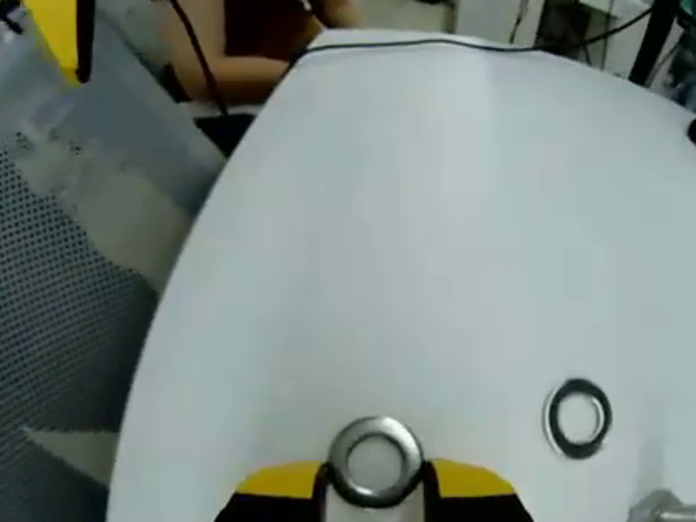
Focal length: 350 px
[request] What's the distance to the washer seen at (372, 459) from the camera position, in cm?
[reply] 11.8
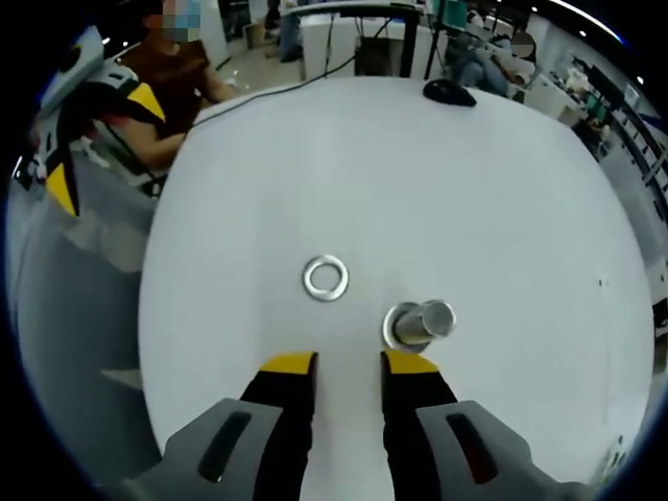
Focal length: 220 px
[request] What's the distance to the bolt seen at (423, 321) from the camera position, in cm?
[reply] 8.9
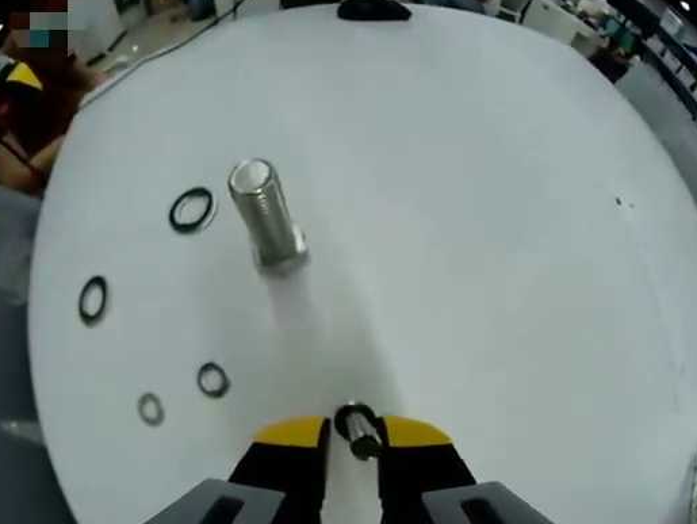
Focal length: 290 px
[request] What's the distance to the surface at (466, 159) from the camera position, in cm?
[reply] 19.6
